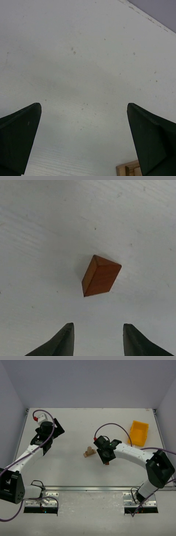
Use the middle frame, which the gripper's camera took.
The wedge near x=101, y=276 lies at roughly 17 centimetres from the camera.
